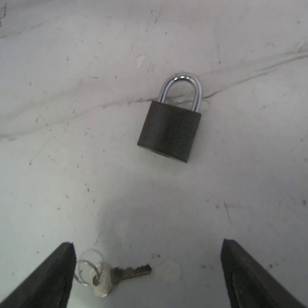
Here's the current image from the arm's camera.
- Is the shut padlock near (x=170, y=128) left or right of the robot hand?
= right
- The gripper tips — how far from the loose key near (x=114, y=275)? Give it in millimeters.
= 35
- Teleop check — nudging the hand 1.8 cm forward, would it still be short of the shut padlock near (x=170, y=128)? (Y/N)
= Y
